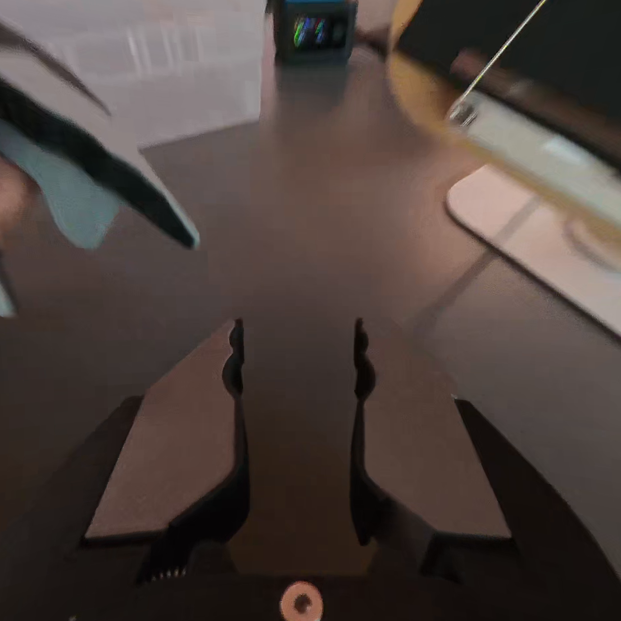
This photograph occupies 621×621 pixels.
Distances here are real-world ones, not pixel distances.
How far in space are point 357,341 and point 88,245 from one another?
0.136m

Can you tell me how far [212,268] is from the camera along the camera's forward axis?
0.799ft

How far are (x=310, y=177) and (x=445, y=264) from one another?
0.127 meters

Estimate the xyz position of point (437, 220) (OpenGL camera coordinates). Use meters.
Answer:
(0.094, 0.063, -0.283)

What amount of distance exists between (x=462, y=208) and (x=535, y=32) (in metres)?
0.116

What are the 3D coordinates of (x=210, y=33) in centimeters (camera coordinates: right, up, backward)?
(-7.0, 18.6, -27.5)

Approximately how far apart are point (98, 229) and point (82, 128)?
4.2 cm

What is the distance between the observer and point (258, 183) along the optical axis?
296mm

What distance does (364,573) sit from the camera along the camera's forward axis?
0.147 meters

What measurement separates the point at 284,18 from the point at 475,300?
1.035ft

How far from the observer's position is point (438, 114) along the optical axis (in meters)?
0.213

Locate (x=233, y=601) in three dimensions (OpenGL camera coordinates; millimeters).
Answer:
(-11, -40, -45)

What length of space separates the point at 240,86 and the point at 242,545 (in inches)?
12.89

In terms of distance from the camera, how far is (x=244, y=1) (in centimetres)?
27.0

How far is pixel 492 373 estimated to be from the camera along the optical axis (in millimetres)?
211

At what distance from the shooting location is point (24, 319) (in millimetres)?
212

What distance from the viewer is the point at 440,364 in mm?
212

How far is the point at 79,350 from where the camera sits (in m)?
0.202
